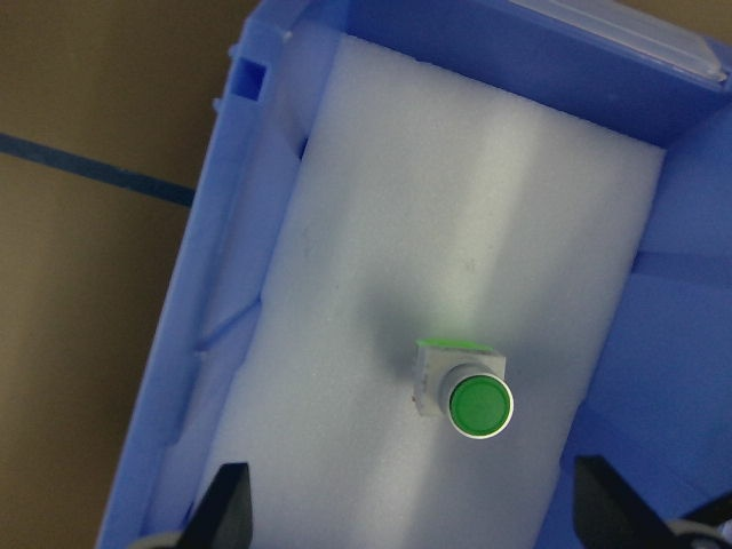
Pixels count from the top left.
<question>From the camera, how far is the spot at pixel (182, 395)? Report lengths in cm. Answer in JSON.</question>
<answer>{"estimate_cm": 17.9}</answer>
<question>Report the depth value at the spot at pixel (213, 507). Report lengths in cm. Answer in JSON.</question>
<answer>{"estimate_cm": 12.0}</answer>
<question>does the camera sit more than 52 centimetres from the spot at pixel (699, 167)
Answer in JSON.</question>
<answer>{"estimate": false}</answer>
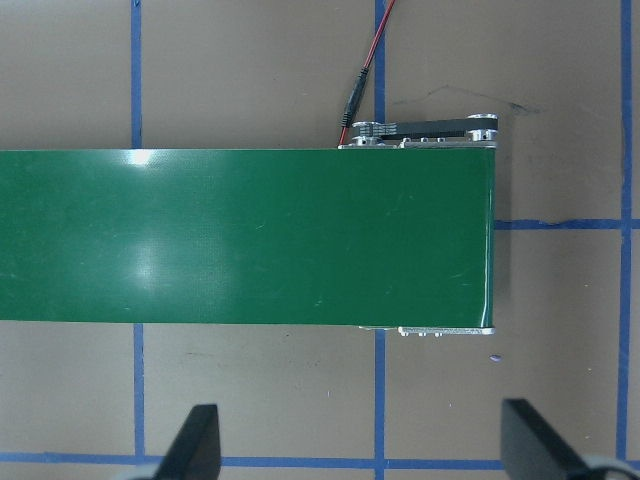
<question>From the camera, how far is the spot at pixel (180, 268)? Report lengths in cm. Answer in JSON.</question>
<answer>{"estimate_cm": 40.2}</answer>
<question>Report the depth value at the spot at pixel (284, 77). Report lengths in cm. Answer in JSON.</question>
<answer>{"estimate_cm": 45.6}</answer>
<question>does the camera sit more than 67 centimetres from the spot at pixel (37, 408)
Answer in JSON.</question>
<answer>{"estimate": false}</answer>
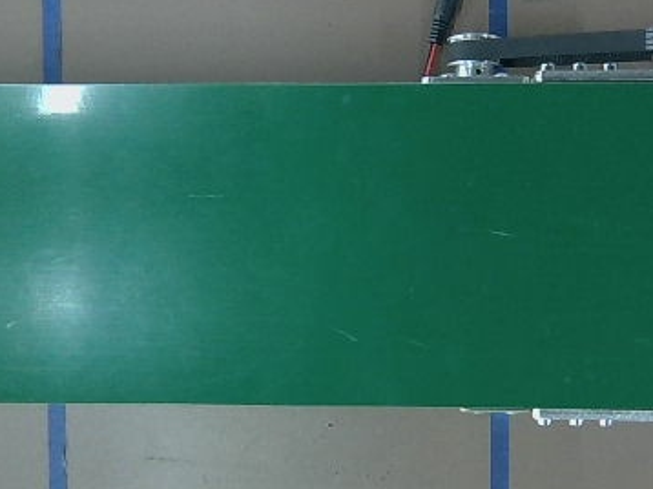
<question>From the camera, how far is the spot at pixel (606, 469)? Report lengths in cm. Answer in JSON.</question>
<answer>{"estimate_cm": 44.5}</answer>
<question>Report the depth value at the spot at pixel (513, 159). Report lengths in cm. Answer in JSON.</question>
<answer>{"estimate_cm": 38.3}</answer>
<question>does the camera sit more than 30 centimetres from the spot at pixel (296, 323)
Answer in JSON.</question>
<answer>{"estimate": true}</answer>
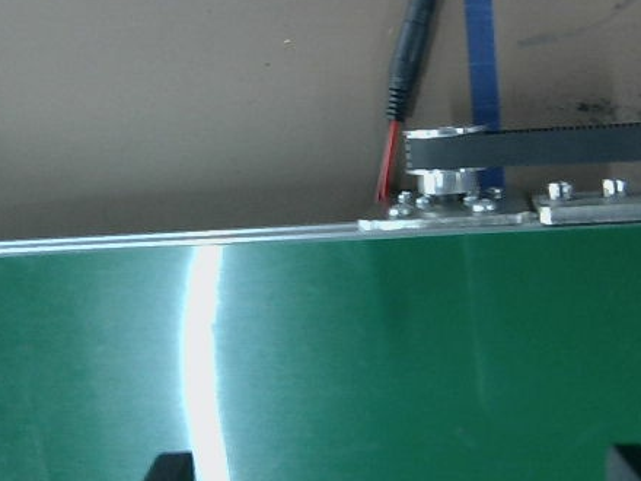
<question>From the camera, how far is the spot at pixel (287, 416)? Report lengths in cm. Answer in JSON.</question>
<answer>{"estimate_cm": 21.8}</answer>
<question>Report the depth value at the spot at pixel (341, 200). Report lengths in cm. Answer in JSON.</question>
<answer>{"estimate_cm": 26.8}</answer>
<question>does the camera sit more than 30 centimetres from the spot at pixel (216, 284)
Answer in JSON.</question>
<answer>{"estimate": false}</answer>
